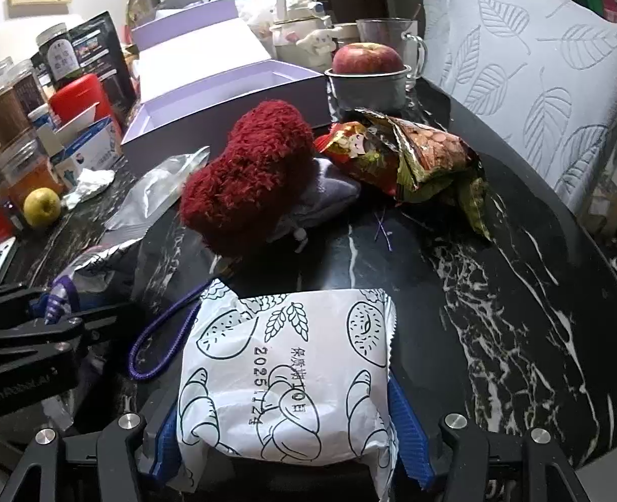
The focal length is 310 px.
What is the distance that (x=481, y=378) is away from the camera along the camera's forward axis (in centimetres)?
11.4

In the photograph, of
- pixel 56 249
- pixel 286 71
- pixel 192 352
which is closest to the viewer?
pixel 192 352

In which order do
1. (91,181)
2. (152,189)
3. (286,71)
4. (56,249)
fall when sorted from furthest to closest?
(286,71), (91,181), (56,249), (152,189)

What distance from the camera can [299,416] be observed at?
2.95 inches

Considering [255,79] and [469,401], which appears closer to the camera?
[469,401]

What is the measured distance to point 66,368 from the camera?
8.8 centimetres

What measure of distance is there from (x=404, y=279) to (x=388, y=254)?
0.021m

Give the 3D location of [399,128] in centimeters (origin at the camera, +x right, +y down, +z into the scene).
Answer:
(5.4, -7.2, 16.8)

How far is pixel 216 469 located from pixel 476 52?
2.148ft

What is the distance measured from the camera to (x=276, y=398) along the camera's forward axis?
0.079 meters

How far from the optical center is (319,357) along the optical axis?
0.088m

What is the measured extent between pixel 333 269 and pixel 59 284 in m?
0.155

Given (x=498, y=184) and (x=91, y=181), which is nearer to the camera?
(x=498, y=184)

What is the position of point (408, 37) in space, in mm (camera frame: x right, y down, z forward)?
(133, -281, 323)

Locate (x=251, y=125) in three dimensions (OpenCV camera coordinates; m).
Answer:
(-0.031, -0.070, 0.162)

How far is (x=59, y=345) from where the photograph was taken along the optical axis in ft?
0.305

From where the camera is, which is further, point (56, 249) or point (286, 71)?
point (286, 71)

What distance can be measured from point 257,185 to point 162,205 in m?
0.128

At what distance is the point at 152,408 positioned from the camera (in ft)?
0.253

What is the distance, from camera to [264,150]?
13.9 centimetres

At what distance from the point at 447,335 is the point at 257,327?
9.1 cm

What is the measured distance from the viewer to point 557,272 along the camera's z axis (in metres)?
0.144

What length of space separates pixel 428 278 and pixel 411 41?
35.3cm
